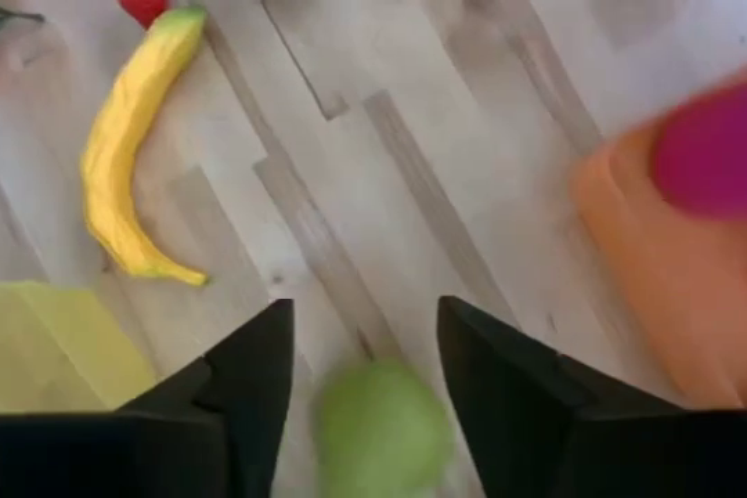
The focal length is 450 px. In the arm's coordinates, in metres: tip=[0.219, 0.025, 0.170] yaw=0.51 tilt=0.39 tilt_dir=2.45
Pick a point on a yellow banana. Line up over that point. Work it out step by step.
Yellow banana: at (163, 54)
Where the gripper would land: (390, 276)
Error right in the image ≈ -0.137 m
Error up in the image ≈ 0.135 m
Image right, in the arm's axes = (cos(yaw), sin(yaw)) = (cos(0.51), sin(0.51)) = (0.873, 0.488)
Image up, in the arm's axes = (-sin(yaw), cos(yaw)) = (-0.488, 0.873)
Move = error right × image right + error up × image up = -0.137 × (0.873, 0.488) + 0.135 × (-0.488, 0.873) = (-0.185, 0.051) m
Goal = tip + move = (0.219, 0.025) + (-0.185, 0.051) = (0.034, 0.076) m
Length of the move = √((-0.185)² + 0.051²) = 0.192 m
Lined up before the move (within 0.02 m)? 0.192 ≥ 0.02, so no
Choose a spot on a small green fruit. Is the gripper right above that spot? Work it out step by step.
Small green fruit: at (385, 437)
Where the gripper would land: (390, 276)
Error right in the image ≈ -0.002 m
Error up in the image ≈ -0.098 m
Image right, in the arm's axes = (cos(yaw), sin(yaw)) = (cos(0.51), sin(0.51)) = (0.873, 0.488)
Image up, in the arm's axes = (-sin(yaw), cos(yaw)) = (-0.488, 0.873)
Move = error right × image right + error up × image up = -0.002 × (0.873, 0.488) + (-0.098) × (-0.488, 0.873) = (0.046, -0.087) m
Goal = tip + move = (0.219, 0.025) + (0.046, -0.087) = (0.265, -0.062) m
Length of the move = √(0.046² + (-0.087)²) = 0.098 m
Lined up (within 0.02 m)? 0.098 ≥ 0.02, so no
